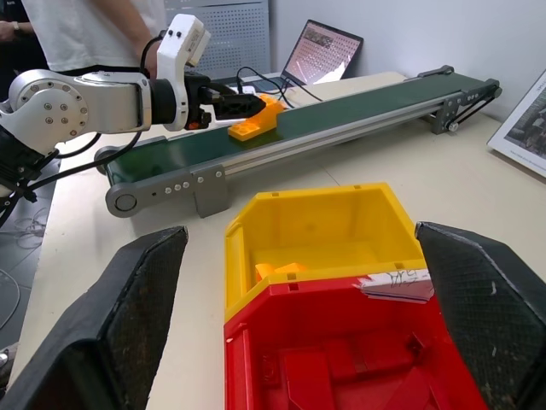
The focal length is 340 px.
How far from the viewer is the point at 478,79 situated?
69.1 centimetres

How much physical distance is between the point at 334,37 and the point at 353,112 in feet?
2.565

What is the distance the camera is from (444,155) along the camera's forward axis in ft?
1.842

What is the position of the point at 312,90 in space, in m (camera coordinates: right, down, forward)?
(0.105, -0.275, 0.807)

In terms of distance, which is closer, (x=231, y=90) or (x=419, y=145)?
(x=231, y=90)

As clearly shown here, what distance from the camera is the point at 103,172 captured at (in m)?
0.439

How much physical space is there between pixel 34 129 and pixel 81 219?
0.543 ft

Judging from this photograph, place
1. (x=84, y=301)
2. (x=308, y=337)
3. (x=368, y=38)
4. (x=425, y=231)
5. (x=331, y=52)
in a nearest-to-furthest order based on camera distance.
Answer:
(x=84, y=301), (x=425, y=231), (x=308, y=337), (x=368, y=38), (x=331, y=52)

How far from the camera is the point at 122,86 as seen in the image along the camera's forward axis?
0.324 m

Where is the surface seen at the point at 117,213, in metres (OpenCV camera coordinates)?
(-0.167, 0.009, 0.369)

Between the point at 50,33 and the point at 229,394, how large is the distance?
1031mm

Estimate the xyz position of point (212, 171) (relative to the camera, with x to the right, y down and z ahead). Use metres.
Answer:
(-0.067, -0.040, 0.399)

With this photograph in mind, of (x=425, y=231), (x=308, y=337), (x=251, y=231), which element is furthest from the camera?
(x=251, y=231)

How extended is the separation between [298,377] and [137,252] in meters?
0.201

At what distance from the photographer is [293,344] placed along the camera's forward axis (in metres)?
0.272

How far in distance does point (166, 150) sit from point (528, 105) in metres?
0.559

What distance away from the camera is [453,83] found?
63.2cm

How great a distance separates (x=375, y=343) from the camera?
0.885 feet

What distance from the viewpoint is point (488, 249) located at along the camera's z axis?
73 mm

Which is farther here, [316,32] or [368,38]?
[316,32]

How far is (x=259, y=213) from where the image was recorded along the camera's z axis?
348 mm

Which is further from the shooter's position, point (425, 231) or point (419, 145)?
point (419, 145)

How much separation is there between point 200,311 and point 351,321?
14.3cm
